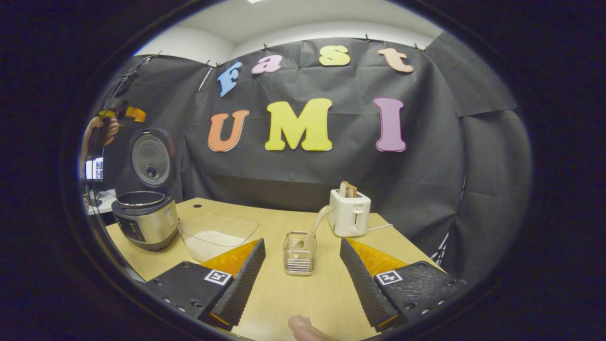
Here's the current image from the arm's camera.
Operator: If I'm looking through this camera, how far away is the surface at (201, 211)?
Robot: Around 66.4 centimeters.
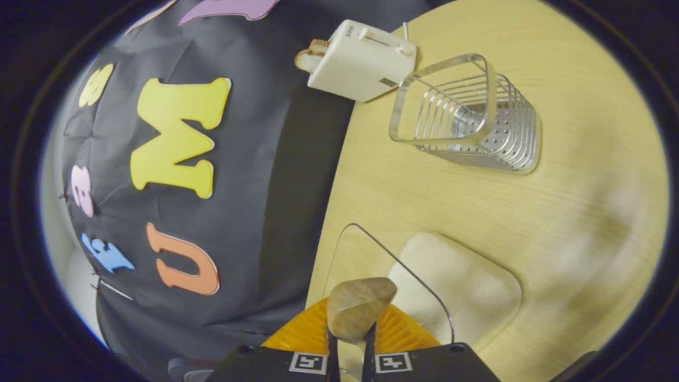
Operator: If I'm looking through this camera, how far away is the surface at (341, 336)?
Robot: Around 8.5 centimeters.
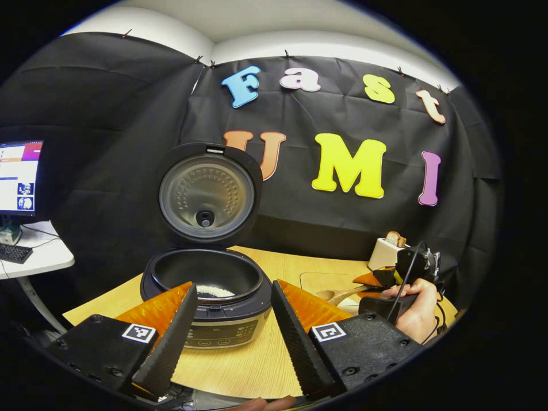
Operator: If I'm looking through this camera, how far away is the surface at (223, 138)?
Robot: Around 86.0 centimeters.
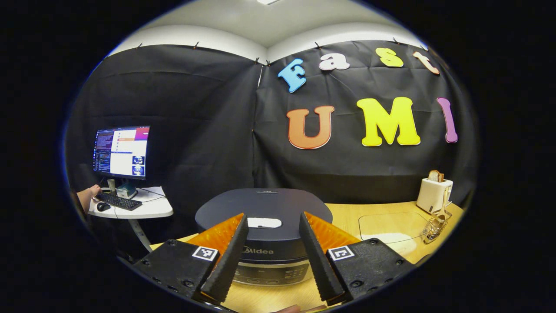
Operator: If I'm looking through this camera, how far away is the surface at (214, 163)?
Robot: Around 83.1 centimeters.
